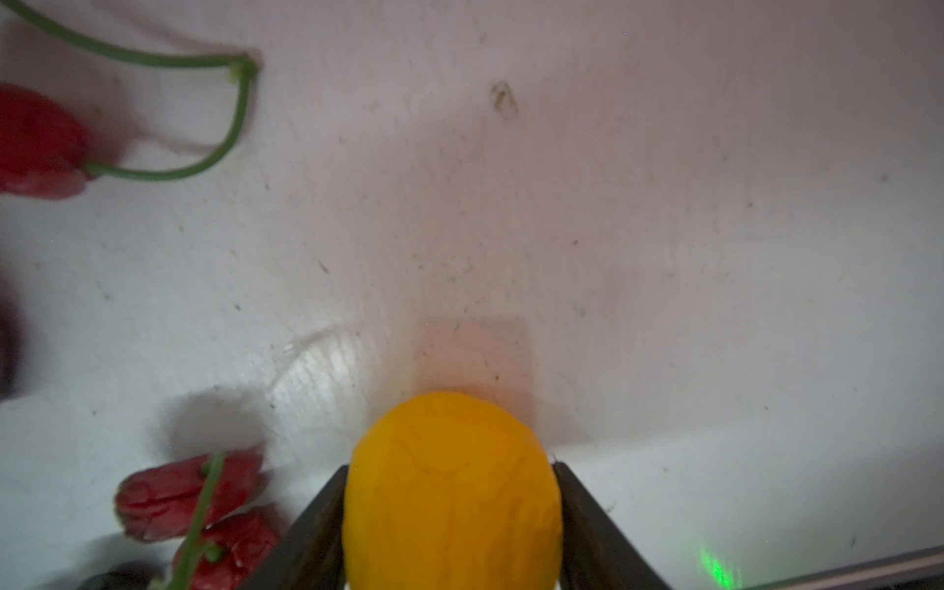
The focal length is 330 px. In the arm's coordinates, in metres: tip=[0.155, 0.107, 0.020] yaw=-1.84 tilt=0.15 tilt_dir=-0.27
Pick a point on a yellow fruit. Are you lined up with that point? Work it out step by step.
Yellow fruit: pixel (450, 494)
Where the gripper would land: (451, 448)
Error right in the picture ≈ 0.000 m
Error up in the picture ≈ 0.019 m, ignoring height (the point only appears below the landing spot because of the viewpoint)
Picture right, in the arm's axes = (cos(yaw), sin(yaw)) = (cos(-1.84), sin(-1.84)) = (-0.266, -0.964)
Picture up, in the arm's axes = (-sin(yaw), cos(yaw)) = (0.964, -0.266)
Move = error right × picture right + error up × picture up = 0.000 × (-0.266, -0.964) + 0.019 × (0.964, -0.266) = (0.018, -0.005) m
New position = tip + move = (0.155, 0.107) + (0.018, -0.005) = (0.173, 0.102) m
Distance to move = √(0.018² + (-0.005)²) = 0.019 m
Lined up (within 0.02 m)? 0.019 < 0.02, so yes
